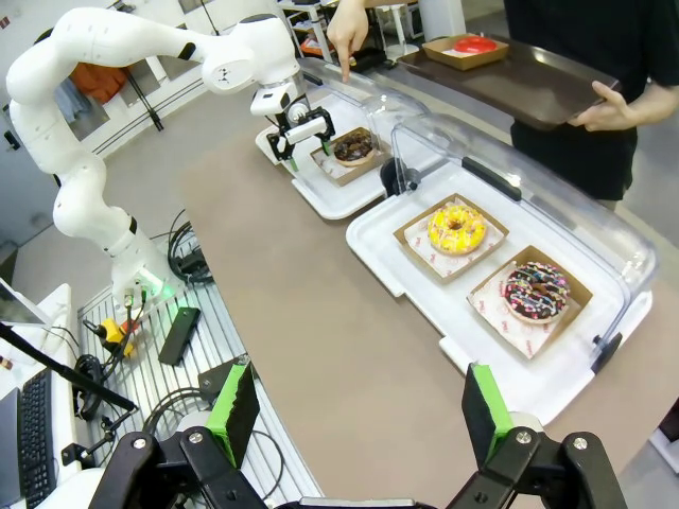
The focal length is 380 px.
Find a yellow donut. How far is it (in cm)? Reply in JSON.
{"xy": [456, 225], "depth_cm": 60.5}
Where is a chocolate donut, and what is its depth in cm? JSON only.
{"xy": [536, 288], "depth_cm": 48.5}
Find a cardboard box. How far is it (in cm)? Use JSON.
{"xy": [528, 338], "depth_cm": 47.5}
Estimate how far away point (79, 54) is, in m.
0.485
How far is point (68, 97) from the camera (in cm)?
283.1
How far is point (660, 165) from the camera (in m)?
1.604
